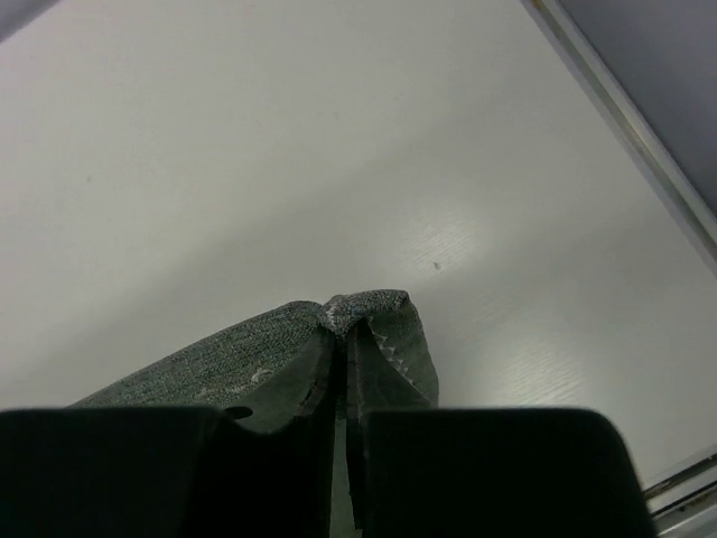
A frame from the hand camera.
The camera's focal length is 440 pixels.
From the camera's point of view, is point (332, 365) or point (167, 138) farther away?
Point (167, 138)

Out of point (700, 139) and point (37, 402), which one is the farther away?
Point (37, 402)

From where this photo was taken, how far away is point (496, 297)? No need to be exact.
395 mm

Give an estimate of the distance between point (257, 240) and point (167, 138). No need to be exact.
147 mm

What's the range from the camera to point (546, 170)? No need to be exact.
399 mm

